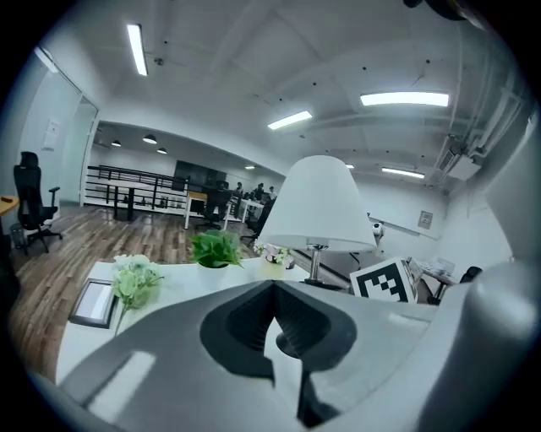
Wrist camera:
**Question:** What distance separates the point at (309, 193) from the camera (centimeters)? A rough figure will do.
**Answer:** 18

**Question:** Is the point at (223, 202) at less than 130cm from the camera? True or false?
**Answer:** false

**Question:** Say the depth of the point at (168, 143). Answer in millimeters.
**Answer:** 2763

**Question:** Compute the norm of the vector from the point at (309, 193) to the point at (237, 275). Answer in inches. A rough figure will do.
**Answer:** 17

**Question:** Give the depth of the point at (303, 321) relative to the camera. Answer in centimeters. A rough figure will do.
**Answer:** 7

